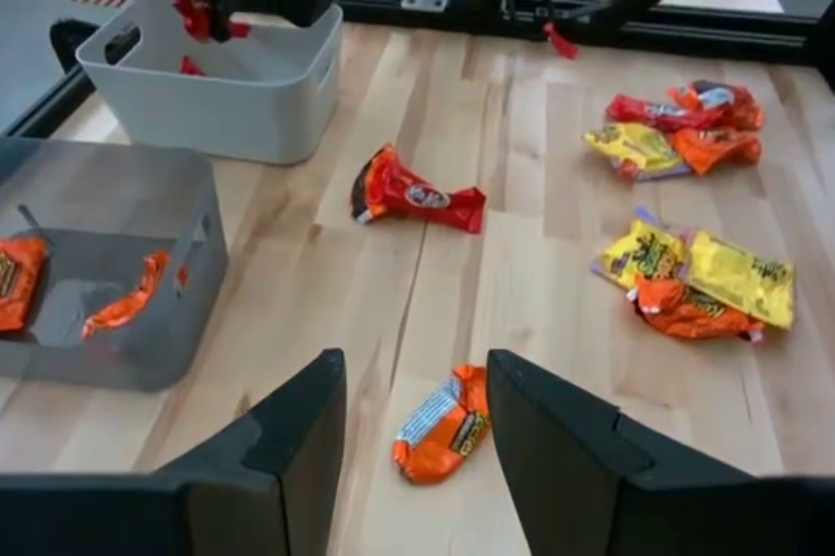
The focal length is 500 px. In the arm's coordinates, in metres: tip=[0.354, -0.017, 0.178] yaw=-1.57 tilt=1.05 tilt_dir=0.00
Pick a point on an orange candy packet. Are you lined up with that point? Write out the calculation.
Orange candy packet: pixel (444, 427)
Going straight down, the gripper lands at: (389, 555)
Gap right in the picture ~ 0.031 m
Gap up in the picture ~ 0.060 m
Picture right, in the arm's axes = (cos(yaw), sin(yaw)) = (cos(-1.57), sin(-1.57)) = (0.001, -1.000)
Picture up, in the arm's axes = (-sin(yaw), cos(yaw)) = (1.000, 0.001)
Move = gap right * picture right + gap up * picture up = 0.031 * (0.001, -1.000) + 0.060 * (1.000, 0.001) = (0.060, -0.031) m
New position = tip + move = (0.354, -0.017) + (0.060, -0.031) = (0.414, -0.048) m
Length of the move = sqrt(0.060**2 + (-0.031)**2) = 0.068 m
Lined up (within 0.02 m)? 0.068 >= 0.02, so no
